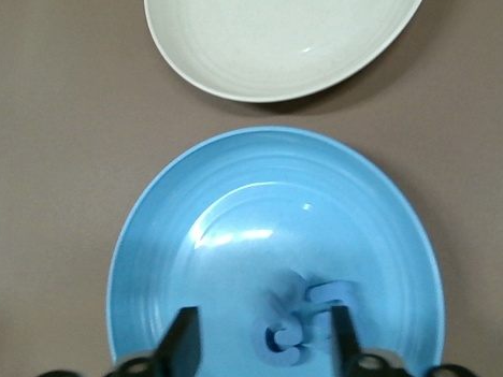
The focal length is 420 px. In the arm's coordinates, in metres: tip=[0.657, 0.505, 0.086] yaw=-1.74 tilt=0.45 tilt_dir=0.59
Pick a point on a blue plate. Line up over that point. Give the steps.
Blue plate: at (261, 203)
Going straight down, the gripper lands at: (315, 303)
Error right in the picture ≈ -0.034 m
Error up in the picture ≈ 0.060 m
Picture right, in the arm's axes = (cos(yaw), sin(yaw)) = (cos(-1.74), sin(-1.74)) = (-0.168, -0.986)
Picture up, in the arm's axes = (-sin(yaw), cos(yaw)) = (0.986, -0.168)
Move = error right · picture right + error up · picture up = -0.034 · (-0.168, -0.986) + 0.060 · (0.986, -0.168) = (0.065, 0.023) m
Goal = tip + move = (0.657, 0.505) + (0.065, 0.023) = (0.722, 0.528) m
Distance to move = √(0.065² + 0.023²) = 0.069 m
Already lined up (within 0.02 m)? 0.069 ≥ 0.02, so no
